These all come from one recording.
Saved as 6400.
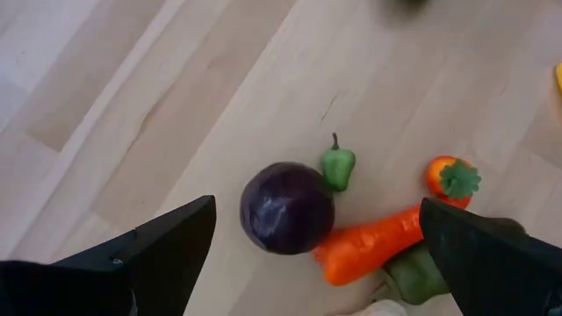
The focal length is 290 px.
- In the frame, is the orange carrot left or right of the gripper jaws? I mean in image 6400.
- Right.
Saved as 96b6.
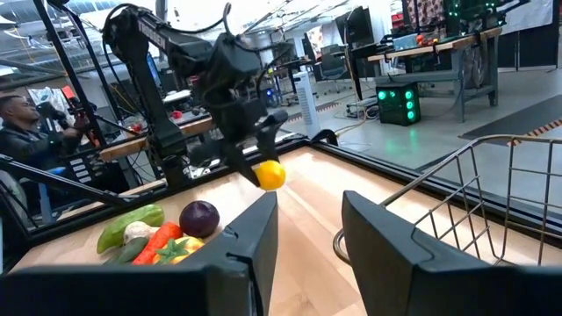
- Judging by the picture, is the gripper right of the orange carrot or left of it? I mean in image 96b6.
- Right.
